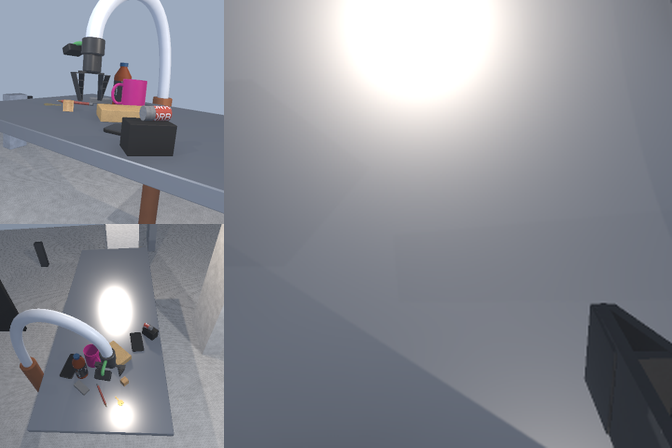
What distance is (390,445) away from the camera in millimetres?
217

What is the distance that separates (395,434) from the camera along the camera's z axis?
0.215 m

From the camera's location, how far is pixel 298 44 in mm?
171

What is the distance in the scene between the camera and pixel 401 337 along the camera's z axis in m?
0.203

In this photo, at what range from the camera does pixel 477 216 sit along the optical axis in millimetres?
190
